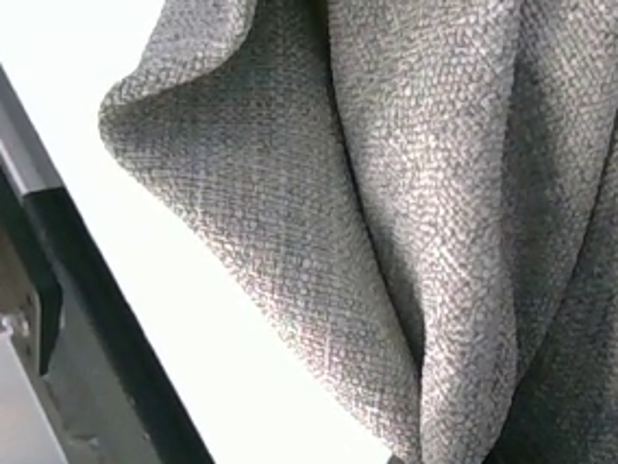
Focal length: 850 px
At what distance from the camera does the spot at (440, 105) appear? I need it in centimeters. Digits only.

10.9

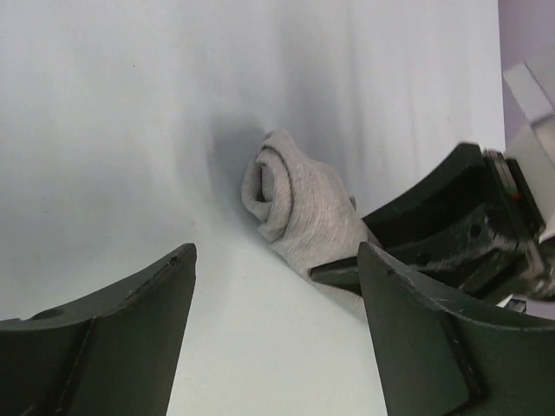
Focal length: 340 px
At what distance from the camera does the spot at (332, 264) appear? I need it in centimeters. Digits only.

21.2

